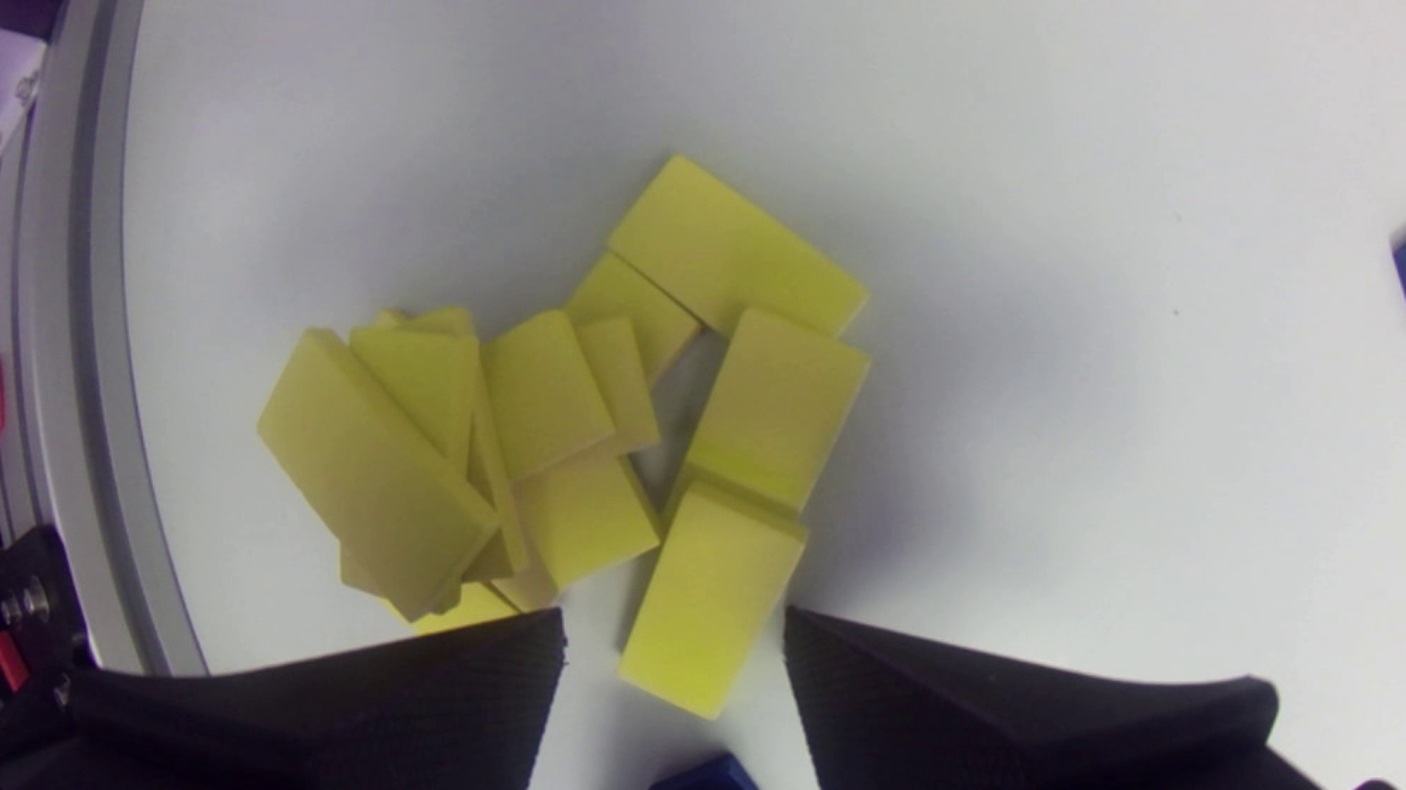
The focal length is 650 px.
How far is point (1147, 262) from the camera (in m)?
0.093
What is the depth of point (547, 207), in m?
0.116
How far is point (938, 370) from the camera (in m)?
0.105
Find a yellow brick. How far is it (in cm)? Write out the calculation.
Location: (698, 241)
Edges: (700, 318), (774, 219)
Apparent span = √((774 - 700)² + (318 - 219)²) = 124 px
Actual span ≈ 2.1 cm
Depth = focal length · actual span / apparent span = 650 · 2.1 / 124 = 11.0 cm
